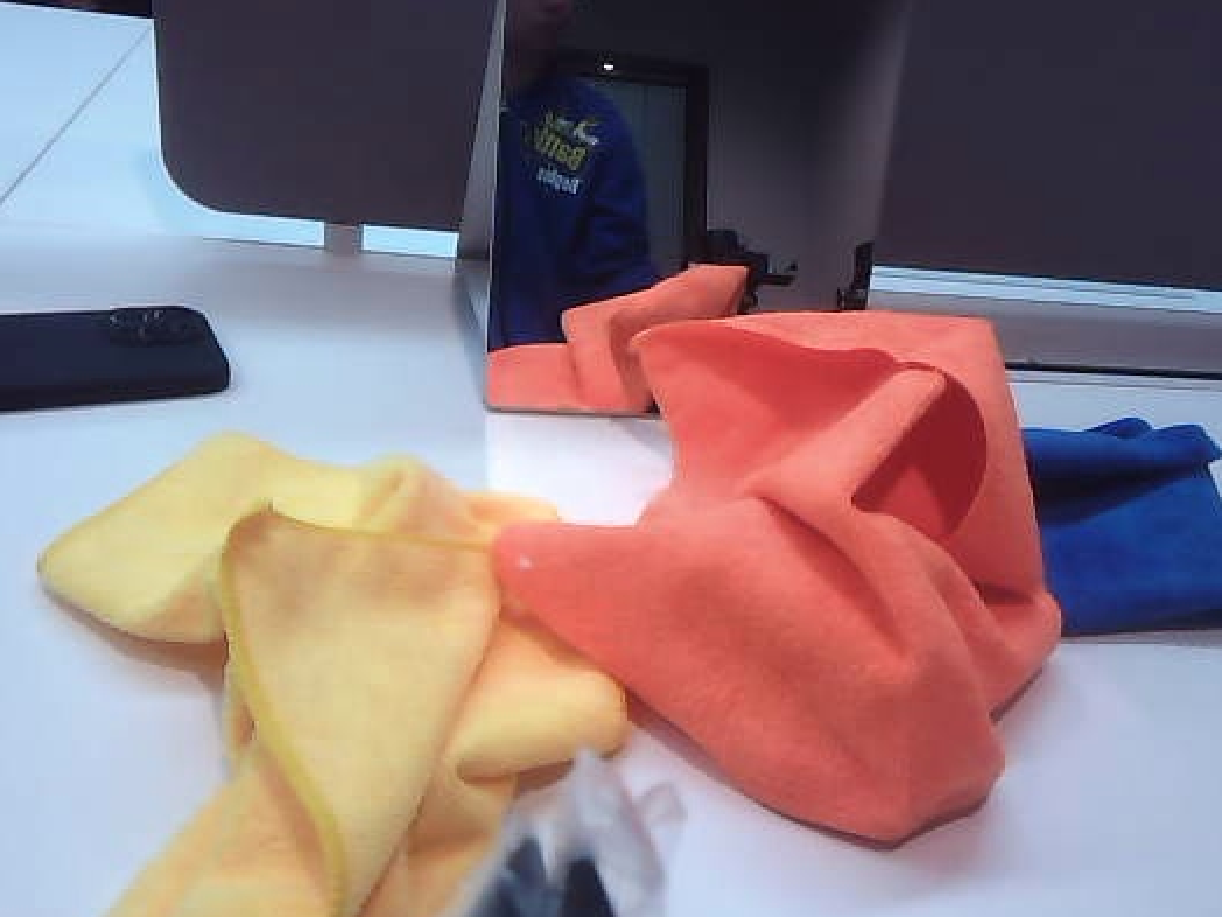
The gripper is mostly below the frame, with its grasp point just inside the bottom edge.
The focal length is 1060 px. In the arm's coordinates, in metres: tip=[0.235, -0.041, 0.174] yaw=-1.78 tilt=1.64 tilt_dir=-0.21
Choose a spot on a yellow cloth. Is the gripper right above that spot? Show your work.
Yellow cloth: pixel (329, 694)
Going straight down, the gripper lands: below the picture
Gap right in the picture ≈ -0.063 m
Gap up in the picture ≈ 0.157 m
Picture right, in the arm's axes = (cos(yaw), sin(yaw)) = (cos(-1.78), sin(-1.78)) = (-0.208, -0.978)
Picture up, in the arm's axes = (-sin(yaw), cos(yaw)) = (0.978, -0.208)
Move = gap right * picture right + gap up * picture up = -0.063 * (-0.208, -0.978) + 0.157 * (0.978, -0.208) = (0.167, 0.029) m
New position = tip + move = (0.235, -0.041) + (0.167, 0.029) = (0.402, -0.012) m
Distance to move = sqrt(0.167^2 + 0.029^2) = 0.169 m
Lined up (within 0.02 m)? 0.169 >= 0.02, so no
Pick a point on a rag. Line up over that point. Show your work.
Rag: pixel (819, 554)
Going straight down, the gripper lands: below the picture
Gap right in the picture ≈ 0.069 m
Gap up in the picture ≈ 0.212 m
Picture right, in the arm's axes = (cos(yaw), sin(yaw)) = (cos(-1.78), sin(-1.78)) = (-0.208, -0.978)
Picture up, in the arm's axes = (-sin(yaw), cos(yaw)) = (0.978, -0.208)
Move = gap right * picture right + gap up * picture up = 0.069 * (-0.208, -0.978) + 0.212 * (0.978, -0.208) = (0.193, -0.112) m
New position = tip + move = (0.235, -0.041) + (0.193, -0.112) = (0.428, -0.153) m
Distance to move = sqrt(0.193^2 + (-0.112)^2) = 0.223 m
Lined up before the move (within 0.02 m)? 0.223 >= 0.02, so no
